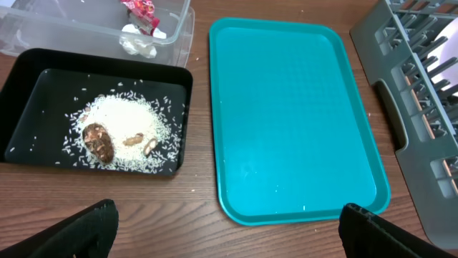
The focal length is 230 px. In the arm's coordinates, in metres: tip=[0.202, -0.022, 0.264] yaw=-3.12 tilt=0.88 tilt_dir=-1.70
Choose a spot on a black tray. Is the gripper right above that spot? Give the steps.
Black tray: pixel (48, 77)
Spot straight below the gripper: (195, 225)
Error right in the picture ≈ -0.261 m
Error up in the picture ≈ 0.228 m
Picture right, in the arm's axes = (cos(yaw), sin(yaw)) = (cos(-3.12), sin(-3.12)) = (-1.000, -0.022)
Picture up, in the arm's axes = (-sin(yaw), cos(yaw)) = (0.022, -1.000)
Move = error right × picture right + error up × picture up = -0.261 × (-1.000, -0.022) + 0.228 × (0.022, -1.000) = (0.266, -0.222) m
Target = tip + move = (0.202, -0.022) + (0.266, -0.222) = (0.468, -0.244) m
Length of the move = √(0.266² + (-0.222)²) = 0.346 m
Lined up (within 0.02 m)? 0.346 ≥ 0.02, so no
